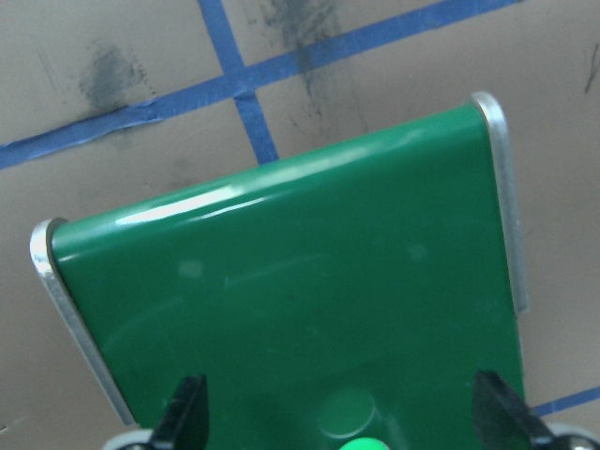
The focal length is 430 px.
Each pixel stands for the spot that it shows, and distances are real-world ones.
<question>What's the distance between pixel [579, 343] and pixel [204, 198]?</question>
<answer>Best guess: 24.1 cm.</answer>
<question>What's the distance between pixel [90, 75] and pixel [361, 149]?</question>
<answer>Best guess: 12.8 cm.</answer>
<question>What's the distance between pixel [146, 350] and pixel [428, 184]?</question>
<answer>Best guess: 11.4 cm.</answer>
<question>Along the viewing direction, how far away is pixel [204, 198]?</question>
<answer>That's 14.4 cm.</answer>
<question>pixel [90, 75] further from lens than pixel [361, 149]
Return a boolean.</question>
<answer>True</answer>
<question>Pixel [428, 184] closer than pixel [468, 351]? Return a boolean.</question>
<answer>True</answer>
